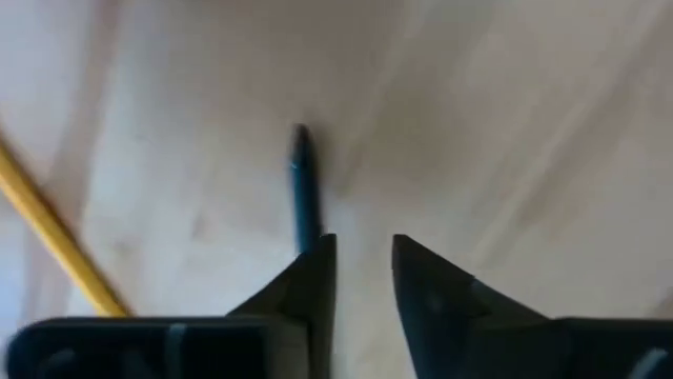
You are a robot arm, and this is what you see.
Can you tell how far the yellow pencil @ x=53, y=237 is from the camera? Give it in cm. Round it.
14
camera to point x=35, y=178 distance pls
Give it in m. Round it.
0.13
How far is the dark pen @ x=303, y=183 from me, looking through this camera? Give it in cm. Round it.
12
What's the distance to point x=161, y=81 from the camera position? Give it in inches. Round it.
5
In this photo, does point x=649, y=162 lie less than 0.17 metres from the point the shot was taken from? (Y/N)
Y
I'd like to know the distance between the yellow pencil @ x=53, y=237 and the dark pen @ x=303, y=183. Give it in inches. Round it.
4
